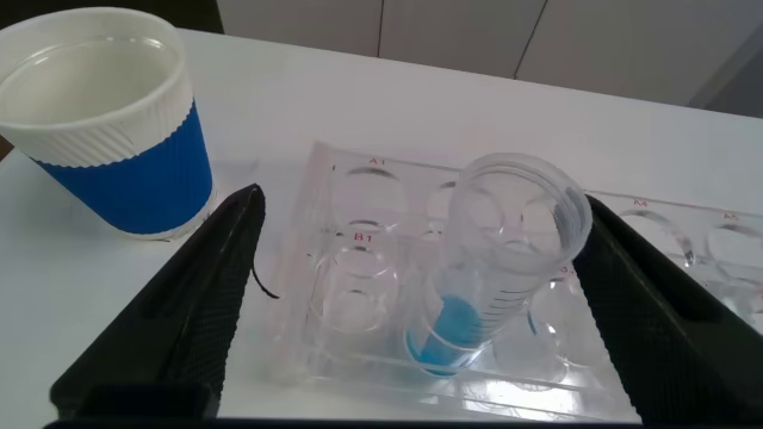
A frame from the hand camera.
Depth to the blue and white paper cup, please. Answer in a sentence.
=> It's about 15.7cm away.
